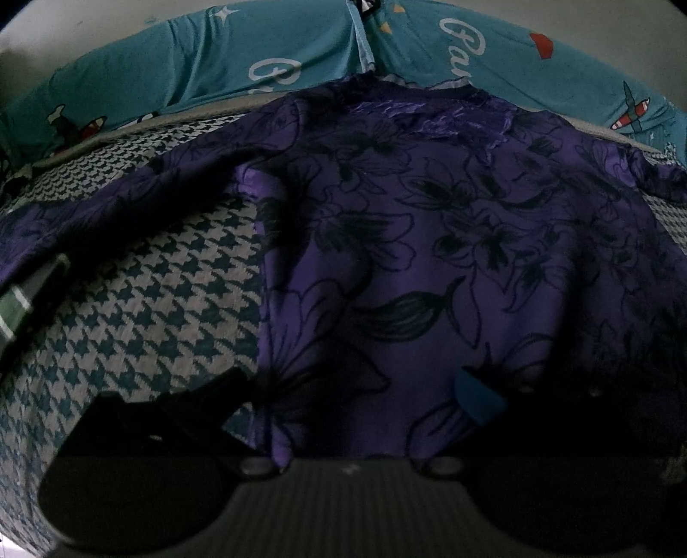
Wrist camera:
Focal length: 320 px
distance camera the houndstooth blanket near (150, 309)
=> 17 centimeters.
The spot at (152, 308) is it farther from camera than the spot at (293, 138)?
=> No.
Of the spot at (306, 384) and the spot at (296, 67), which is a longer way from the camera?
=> The spot at (296, 67).
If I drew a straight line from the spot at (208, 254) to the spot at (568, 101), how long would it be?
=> 64 centimeters.
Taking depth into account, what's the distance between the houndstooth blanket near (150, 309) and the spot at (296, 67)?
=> 38 centimeters.
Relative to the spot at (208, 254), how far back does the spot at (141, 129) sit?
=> 13 centimeters.
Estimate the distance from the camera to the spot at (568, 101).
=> 41 centimeters.
